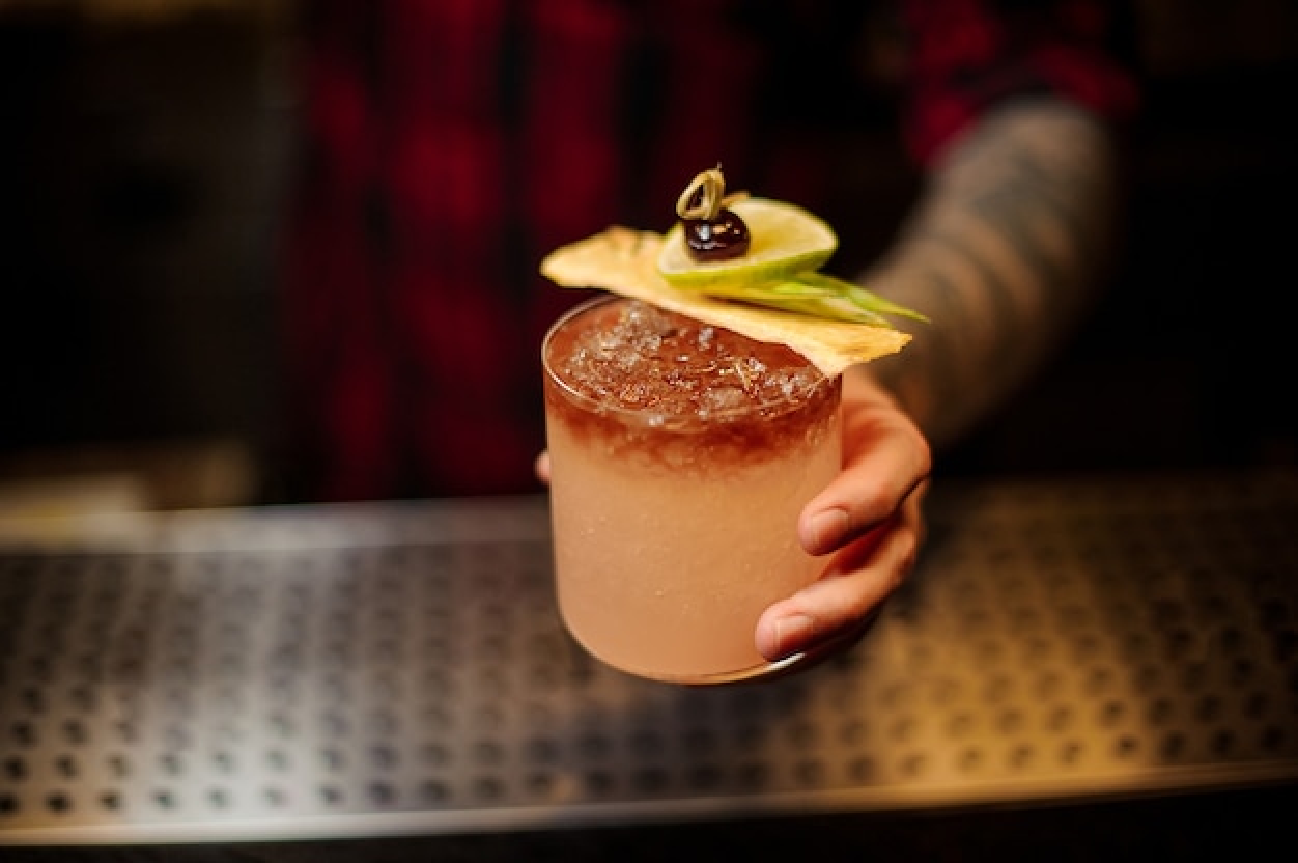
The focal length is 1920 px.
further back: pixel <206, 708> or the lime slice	pixel <206, 708>
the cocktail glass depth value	52.5 centimetres
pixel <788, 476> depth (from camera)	53.1 centimetres
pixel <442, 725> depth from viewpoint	72.4 centimetres
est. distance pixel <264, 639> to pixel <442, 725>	9.1 centimetres
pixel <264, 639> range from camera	76.7 centimetres
